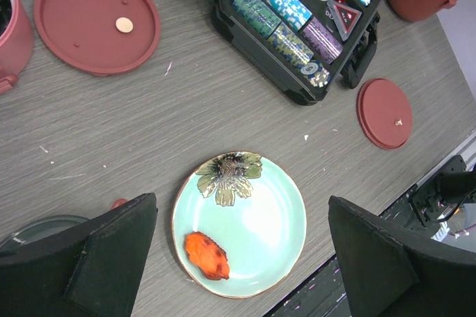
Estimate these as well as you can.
Question: Moving the pale green plate seen at (249, 214) horizontally to reach the red inner lid seen at (103, 51): right or left?
Answer: left

Question: The pale green plate seen at (249, 214) stays where it is. Does the red inner lid seen at (103, 51) need to move up or down in the image to get there?
Answer: down

